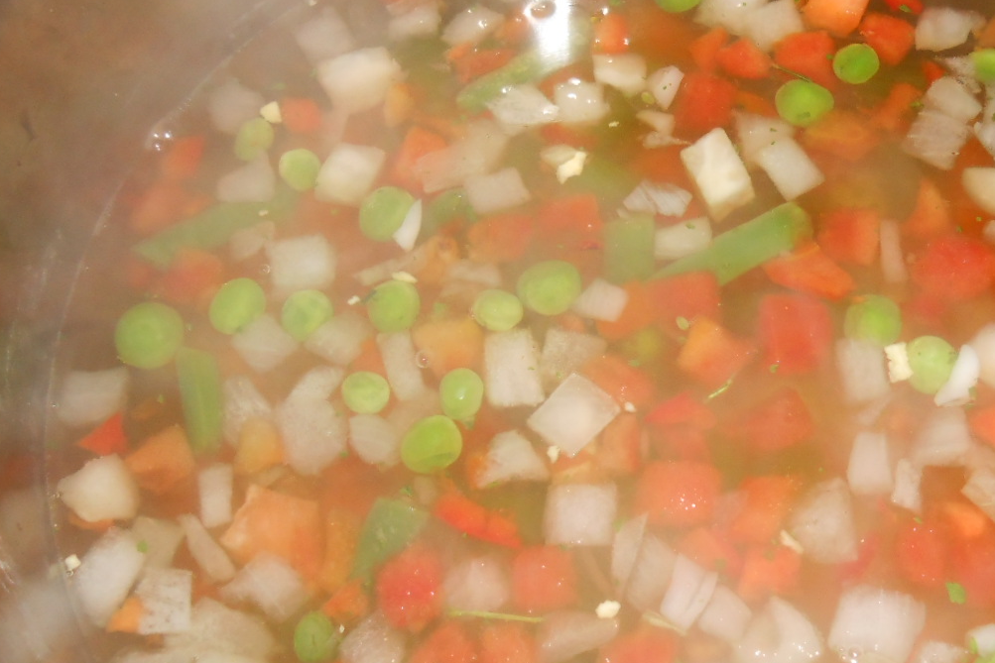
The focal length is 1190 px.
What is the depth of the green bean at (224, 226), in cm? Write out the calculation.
Opposite edges: (147, 259), (292, 190)
Actual size ≈ 3.0 cm
Apparent size = √((292 - 147)² + (259 - 190)²) = 161 px
Depth = focal length × actual size / apparent size = 1190 × 3.0 / 161 = 22.2 cm
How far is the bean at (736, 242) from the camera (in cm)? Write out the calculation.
Opposite edges: (662, 277), (799, 206)
Actual size ≈ 2.8 cm
Apparent size = √((799 - 662)² + (277 - 206)²) = 154 px
Depth = focal length × actual size / apparent size = 1190 × 2.8 / 154 = 21.6 cm
